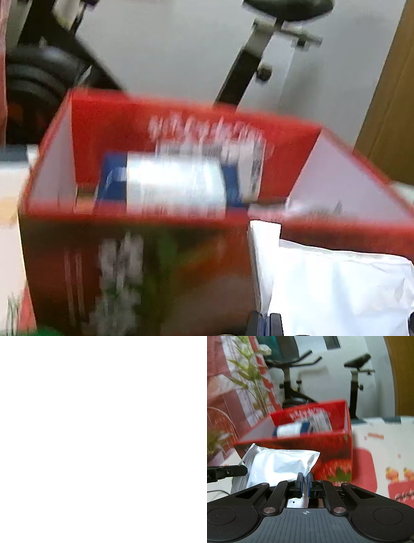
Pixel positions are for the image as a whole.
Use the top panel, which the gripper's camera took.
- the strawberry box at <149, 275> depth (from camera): 21.9 cm
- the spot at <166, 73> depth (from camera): 126.3 cm
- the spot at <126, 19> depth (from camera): 115.8 cm
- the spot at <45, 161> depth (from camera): 25.3 cm
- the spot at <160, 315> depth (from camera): 23.6 cm
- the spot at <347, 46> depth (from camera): 98.6 cm
